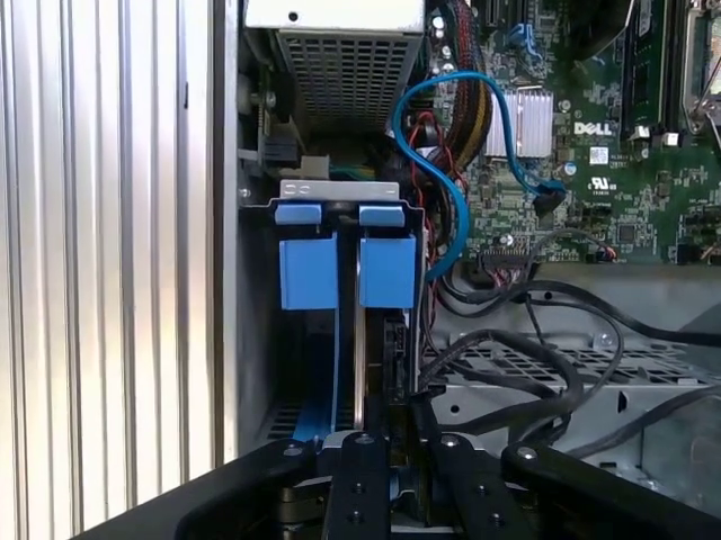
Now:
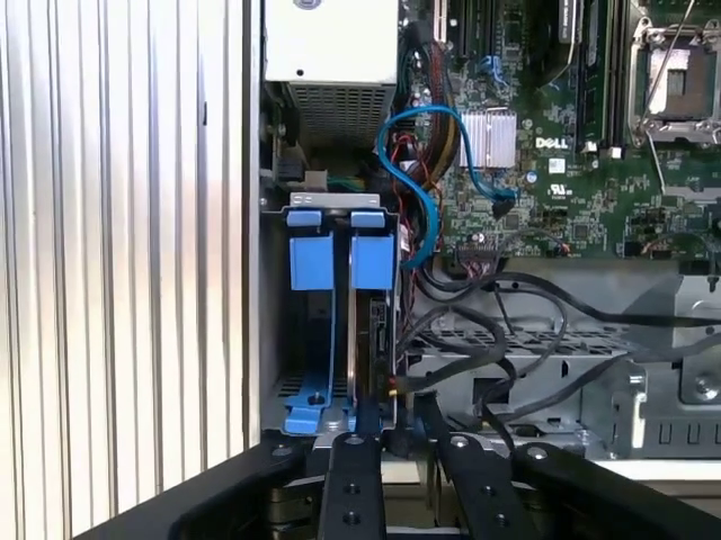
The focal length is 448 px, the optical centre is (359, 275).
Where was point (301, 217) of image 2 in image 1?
[294, 212]
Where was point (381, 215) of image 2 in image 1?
[399, 210]
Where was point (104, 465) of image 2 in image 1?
[66, 506]
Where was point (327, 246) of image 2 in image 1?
[328, 251]
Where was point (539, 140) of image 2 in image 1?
[578, 125]
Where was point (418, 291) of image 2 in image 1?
[439, 305]
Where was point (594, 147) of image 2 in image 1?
[646, 133]
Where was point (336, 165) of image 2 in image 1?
[339, 152]
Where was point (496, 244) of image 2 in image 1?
[527, 248]
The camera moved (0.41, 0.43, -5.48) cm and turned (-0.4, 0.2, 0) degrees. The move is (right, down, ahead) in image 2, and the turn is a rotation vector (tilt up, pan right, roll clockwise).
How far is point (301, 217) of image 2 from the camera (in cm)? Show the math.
In image 1: (294, 212)
Lens distortion: small
Corrected for the turn = (294, 212) rotated by (0.4, -0.2, 0) degrees = (292, 209)
Parallax in x = 292 - 301 = -9 px, too small to triangulate
Estimated depth ≈ 21.6 cm
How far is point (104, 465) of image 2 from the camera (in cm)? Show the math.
In image 1: (66, 506)
Lens distortion: small
Corrected for the turn = (66, 506) rotated by (0.4, -0.2, 0) degrees = (65, 503)
Parallax in x = 65 - 104 = -39 px
Pixels from centre = 65 - 359 = -294 px
Depth = (focal length × move right - pixels from centre × move ahead) / parallax = (448 × 0.41 - (-294) × (-5.48)) / (-39) = (183.68 - 1611.12) / (-39) = -1427.44 / (-39) = 36.6 cm
